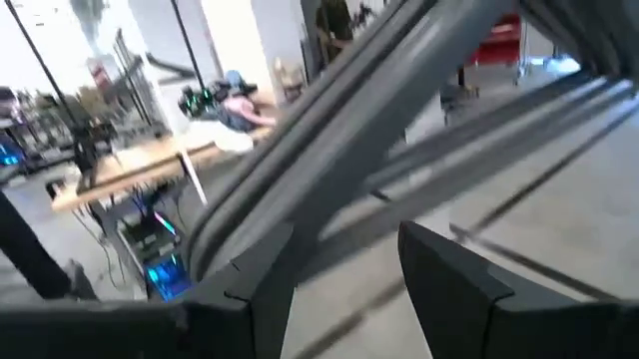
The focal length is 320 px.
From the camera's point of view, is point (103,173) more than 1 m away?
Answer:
Yes.
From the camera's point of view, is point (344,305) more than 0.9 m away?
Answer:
Yes.
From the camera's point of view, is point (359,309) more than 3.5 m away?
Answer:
No.
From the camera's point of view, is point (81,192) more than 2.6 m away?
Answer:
No.
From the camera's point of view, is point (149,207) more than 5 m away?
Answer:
No.
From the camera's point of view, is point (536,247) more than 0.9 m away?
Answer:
Yes.
